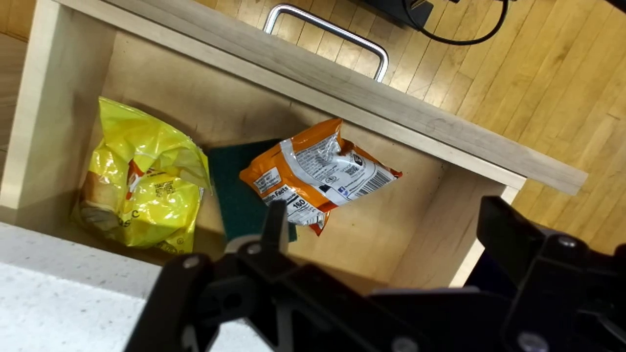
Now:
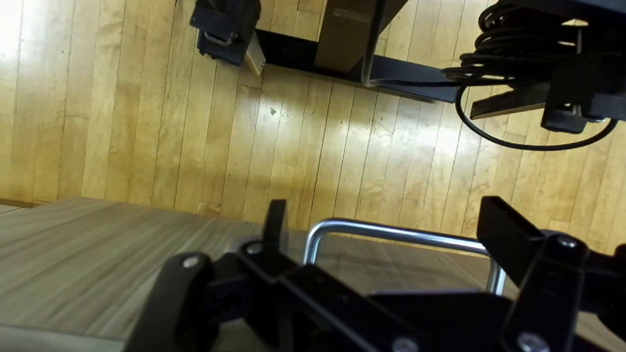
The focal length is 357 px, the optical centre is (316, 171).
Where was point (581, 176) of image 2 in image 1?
[507, 125]
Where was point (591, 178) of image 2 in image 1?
[515, 128]
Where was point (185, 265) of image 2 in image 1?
on the gripper
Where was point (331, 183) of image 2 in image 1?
hidden
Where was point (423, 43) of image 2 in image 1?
out of view
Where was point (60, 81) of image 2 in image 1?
out of view
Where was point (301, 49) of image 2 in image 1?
out of view
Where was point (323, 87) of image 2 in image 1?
out of view
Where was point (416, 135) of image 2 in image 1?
hidden
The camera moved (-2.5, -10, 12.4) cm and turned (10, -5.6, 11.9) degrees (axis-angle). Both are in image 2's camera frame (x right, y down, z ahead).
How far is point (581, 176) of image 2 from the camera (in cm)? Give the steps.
Same point in image 1: (507, 125)
Lens distortion: small
Corrected for the turn = (507, 125) rotated by (-10, 5.6, -11.9) degrees = (542, 143)
Shift in x = 542 - 581 = -39 px
Pixels from centre = 542 - 316 = 226 px
Depth = (focal length · move right - pixels from centre · move ahead) / shift = (357 · (-2.5) - 226 · 12.4) / (-39) = (-892.5 - 2802.4) / (-39) = -3694.9 / (-39) = 94.7 cm
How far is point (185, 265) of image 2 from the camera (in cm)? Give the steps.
Same point in image 1: it moves with the camera, so can't triangulate
Depth ≈ 10.5 cm
